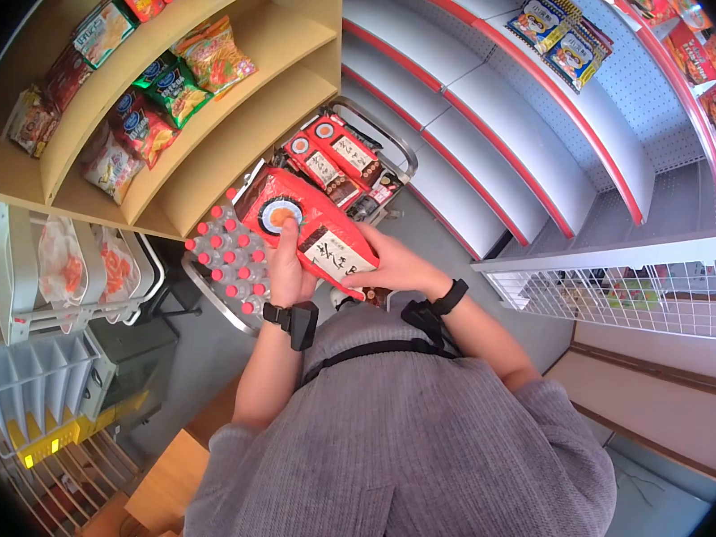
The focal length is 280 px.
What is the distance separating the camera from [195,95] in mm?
516

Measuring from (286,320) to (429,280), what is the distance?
0.708 feet

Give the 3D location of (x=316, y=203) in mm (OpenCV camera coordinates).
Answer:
(-55, -86, 355)

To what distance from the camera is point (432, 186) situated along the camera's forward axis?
1375 millimetres

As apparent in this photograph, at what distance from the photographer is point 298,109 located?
0.88m

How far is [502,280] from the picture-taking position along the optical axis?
1.36 metres

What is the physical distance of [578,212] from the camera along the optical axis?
80.8cm

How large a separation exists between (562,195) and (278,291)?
1025 millimetres

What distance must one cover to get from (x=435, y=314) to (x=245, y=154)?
0.88 metres

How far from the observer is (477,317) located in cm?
37.5

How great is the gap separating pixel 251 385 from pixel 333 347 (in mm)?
146

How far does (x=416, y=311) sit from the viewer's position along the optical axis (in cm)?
42.7

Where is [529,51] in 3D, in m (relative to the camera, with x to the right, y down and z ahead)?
(0.425, -0.539, 0.419)

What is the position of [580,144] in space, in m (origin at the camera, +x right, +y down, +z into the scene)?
(0.851, -0.476, 0.717)

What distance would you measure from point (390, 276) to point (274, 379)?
233 mm

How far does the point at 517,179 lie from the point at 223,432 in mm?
1345

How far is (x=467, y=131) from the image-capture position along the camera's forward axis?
104.9 centimetres

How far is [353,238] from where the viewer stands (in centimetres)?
38.8
